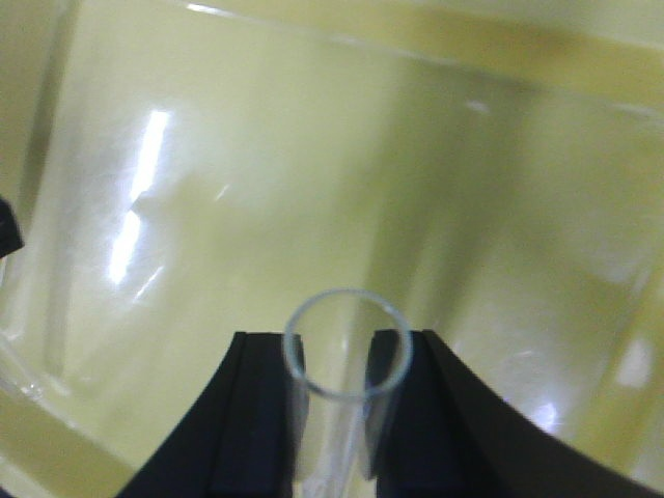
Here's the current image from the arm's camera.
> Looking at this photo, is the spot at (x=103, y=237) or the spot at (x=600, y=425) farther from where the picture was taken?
The spot at (x=103, y=237) is deeper.
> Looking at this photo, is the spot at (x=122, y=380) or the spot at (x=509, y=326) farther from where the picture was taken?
The spot at (x=122, y=380) is deeper.
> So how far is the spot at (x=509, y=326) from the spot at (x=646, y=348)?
Close to 1.6in.
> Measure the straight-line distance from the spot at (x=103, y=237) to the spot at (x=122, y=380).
It comes to 2.8in.
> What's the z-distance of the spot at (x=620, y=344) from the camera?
The spot at (x=620, y=344) sits about 6.6in away.
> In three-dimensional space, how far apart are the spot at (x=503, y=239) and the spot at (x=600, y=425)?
About 2.7in apart.
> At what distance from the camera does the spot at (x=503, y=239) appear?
Looks like 7.4in.
